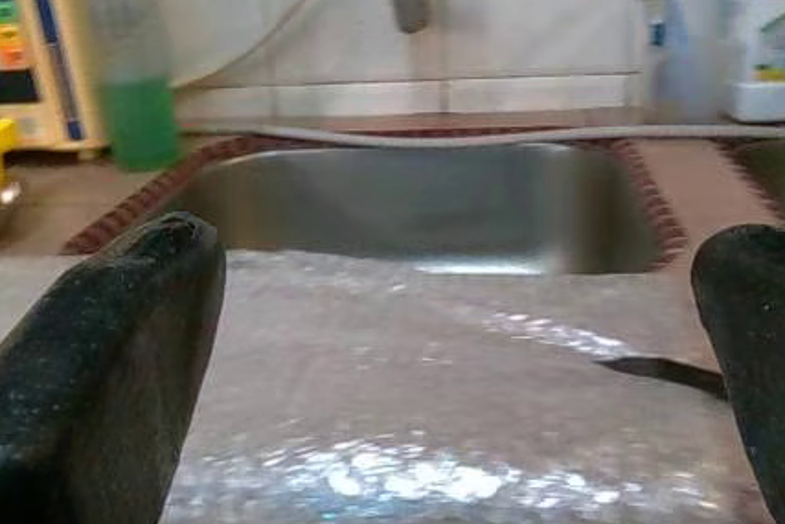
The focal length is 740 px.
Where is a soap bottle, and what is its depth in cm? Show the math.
Position in the image: (133, 68)
Edges: (95, 56), (164, 47)
Span in pixels = sqrt((164 - 95)^2 + (56 - 47)^2) = 70 px
Real span ≈ 5.8 cm
Depth = focal length * real span / span in pixels = 740 * 5.8 / 70 = 61.3 cm
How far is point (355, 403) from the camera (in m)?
0.293
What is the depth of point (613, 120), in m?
0.717
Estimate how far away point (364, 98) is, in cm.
79.4
